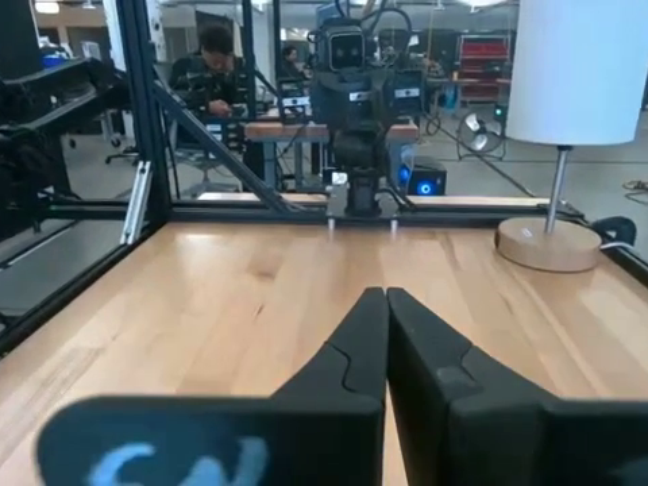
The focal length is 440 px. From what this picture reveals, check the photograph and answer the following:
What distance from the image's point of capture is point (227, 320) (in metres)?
0.489

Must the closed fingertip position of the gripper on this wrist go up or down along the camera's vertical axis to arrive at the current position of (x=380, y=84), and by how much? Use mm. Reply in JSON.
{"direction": "up", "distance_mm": 210}

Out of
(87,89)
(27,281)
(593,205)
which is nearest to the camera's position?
(87,89)

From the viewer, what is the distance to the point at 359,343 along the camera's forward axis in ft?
0.248

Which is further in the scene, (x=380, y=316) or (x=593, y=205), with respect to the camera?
(x=593, y=205)

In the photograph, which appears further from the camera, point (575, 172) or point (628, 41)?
point (575, 172)

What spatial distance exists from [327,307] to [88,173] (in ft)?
12.759

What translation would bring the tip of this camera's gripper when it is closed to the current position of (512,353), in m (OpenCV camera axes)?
(0.172, 0.091, 0.319)

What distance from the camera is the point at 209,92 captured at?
216.5 cm

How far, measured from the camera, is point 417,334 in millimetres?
80

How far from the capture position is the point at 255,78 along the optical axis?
2.515 metres

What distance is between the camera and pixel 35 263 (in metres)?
2.581

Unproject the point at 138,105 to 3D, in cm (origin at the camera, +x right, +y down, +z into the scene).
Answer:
(-30.3, -22.5, 72.7)

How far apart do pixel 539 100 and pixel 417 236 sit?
27.3cm

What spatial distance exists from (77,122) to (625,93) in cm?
92.2

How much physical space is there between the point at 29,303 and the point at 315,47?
46.0 cm

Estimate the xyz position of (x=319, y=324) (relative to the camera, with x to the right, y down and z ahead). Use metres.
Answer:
(-0.005, 0.089, 0.482)

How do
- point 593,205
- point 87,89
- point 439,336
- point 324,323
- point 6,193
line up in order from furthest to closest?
point 593,205, point 87,89, point 6,193, point 324,323, point 439,336

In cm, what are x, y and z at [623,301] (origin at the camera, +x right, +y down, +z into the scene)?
(36.3, 7.1, 51.8)

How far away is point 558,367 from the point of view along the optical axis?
404 mm

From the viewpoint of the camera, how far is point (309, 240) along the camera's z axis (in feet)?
2.317

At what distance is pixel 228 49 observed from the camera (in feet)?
7.869

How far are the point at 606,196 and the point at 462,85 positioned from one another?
1770 mm

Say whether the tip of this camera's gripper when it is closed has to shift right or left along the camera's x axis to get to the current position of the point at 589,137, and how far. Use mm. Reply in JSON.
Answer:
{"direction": "right", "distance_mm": 310}

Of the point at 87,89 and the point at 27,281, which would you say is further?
the point at 27,281

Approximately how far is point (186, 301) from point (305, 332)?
0.522 ft

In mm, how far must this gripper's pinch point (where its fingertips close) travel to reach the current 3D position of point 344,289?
448
